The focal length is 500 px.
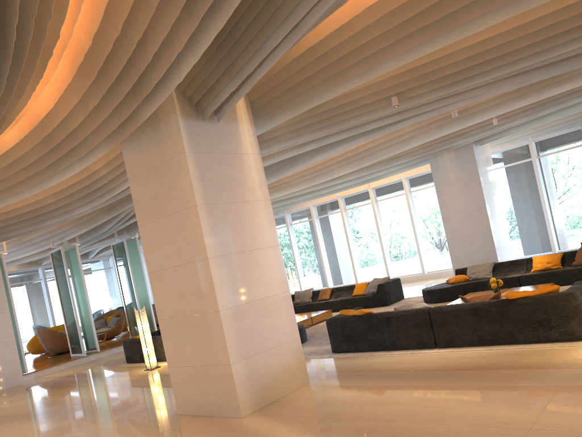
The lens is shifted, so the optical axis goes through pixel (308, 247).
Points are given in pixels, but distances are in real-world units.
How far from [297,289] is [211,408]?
9872 mm

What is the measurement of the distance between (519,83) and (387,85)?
2.23m

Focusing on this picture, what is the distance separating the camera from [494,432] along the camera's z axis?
395cm

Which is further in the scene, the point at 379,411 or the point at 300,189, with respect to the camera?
the point at 300,189

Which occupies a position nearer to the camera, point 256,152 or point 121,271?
point 256,152

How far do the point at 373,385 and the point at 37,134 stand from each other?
17.4ft

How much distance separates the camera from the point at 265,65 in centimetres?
491

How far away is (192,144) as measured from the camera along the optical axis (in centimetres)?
591

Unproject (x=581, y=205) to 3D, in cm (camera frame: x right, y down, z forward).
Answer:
(756, -116, 1394)

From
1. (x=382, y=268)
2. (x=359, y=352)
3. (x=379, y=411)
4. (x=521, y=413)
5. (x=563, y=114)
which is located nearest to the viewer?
(x=521, y=413)

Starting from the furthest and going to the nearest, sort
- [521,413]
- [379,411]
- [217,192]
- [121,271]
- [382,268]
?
[382,268]
[121,271]
[217,192]
[379,411]
[521,413]

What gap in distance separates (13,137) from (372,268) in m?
13.5

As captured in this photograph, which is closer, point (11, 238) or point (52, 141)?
point (52, 141)

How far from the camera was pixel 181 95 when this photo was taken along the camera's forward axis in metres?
5.91

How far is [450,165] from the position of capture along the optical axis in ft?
43.8

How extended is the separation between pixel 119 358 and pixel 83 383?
2.87 metres

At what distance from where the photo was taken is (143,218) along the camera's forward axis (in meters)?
6.49

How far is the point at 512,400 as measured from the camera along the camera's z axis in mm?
4530

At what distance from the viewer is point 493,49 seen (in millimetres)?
6553

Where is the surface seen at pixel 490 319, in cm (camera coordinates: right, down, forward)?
(233, 92, 647)

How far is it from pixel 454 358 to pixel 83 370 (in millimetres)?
10169

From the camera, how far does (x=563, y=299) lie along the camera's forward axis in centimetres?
590

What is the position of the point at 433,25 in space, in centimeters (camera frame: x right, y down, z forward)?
(128, -227, 516)
